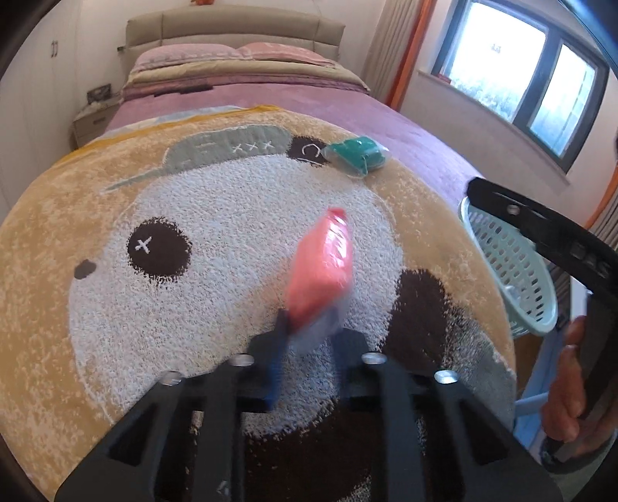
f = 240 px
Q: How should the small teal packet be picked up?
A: Gently, without squeezing hard
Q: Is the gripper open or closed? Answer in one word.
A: Open
Q: Are the camera and point (431, 131) less than 100 cm apart? (yes/no)
A: no
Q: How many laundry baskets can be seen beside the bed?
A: One basket
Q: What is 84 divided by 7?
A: It is 12
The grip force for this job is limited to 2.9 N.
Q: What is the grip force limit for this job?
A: The grip force limit is 2.9 N.
Q: Are the camera and the pink packet @ (323, 267) separated by more than 4 cm? (yes/no)
A: yes
Q: How far off is the panda blanket @ (216, 216) from whoever took this picture, in centimetres?
A: 16.3 cm
